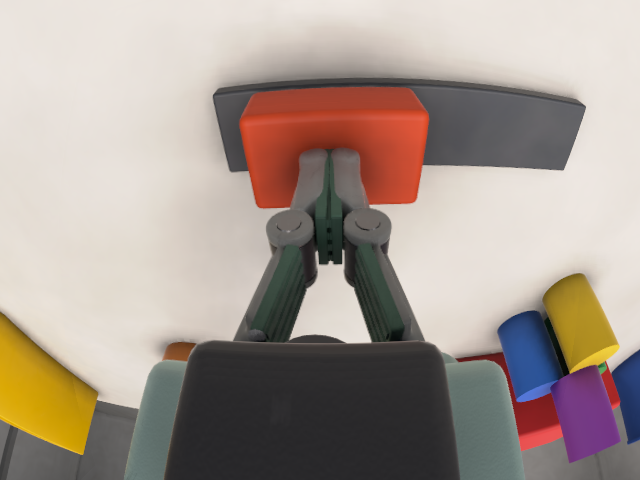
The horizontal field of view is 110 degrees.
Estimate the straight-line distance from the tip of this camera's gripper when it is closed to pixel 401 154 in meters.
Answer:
0.035

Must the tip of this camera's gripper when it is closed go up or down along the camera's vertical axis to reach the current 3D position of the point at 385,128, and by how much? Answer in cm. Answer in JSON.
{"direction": "up", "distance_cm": 2.5}

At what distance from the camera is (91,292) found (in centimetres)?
30.1

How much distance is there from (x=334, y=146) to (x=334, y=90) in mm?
31

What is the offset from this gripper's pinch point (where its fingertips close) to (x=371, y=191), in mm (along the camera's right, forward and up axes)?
(20, 17, 2)

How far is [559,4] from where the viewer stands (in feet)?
0.378

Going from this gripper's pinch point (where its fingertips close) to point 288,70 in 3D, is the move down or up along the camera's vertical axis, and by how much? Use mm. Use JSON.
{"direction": "up", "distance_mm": 67}

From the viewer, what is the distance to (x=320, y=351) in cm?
3.6

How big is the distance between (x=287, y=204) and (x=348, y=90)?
0.201 ft

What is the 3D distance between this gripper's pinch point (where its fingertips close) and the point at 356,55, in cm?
7.6

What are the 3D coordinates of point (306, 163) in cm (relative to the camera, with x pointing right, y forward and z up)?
(-0.5, 12.8, 3.0)

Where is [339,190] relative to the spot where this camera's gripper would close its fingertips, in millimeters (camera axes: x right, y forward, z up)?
(3, -22, -3)

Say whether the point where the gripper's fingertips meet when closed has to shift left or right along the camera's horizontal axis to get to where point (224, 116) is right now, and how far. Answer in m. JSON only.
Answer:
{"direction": "left", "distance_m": 0.054}

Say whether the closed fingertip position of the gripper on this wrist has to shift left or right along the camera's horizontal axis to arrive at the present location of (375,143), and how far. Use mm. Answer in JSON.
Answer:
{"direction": "right", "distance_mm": 19}

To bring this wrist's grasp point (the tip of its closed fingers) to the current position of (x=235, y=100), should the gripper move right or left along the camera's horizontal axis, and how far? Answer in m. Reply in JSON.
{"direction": "left", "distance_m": 0.047}

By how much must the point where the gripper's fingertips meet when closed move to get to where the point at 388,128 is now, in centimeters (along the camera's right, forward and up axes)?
(2.4, -0.6, 2.5)

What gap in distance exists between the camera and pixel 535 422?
1.029ft

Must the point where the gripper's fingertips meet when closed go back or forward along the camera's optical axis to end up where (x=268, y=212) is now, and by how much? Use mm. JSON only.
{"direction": "forward", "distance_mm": 90}

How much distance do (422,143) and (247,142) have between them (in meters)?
0.074

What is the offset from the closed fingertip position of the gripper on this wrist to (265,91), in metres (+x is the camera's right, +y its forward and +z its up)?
(-0.031, 0.018, 0.054)
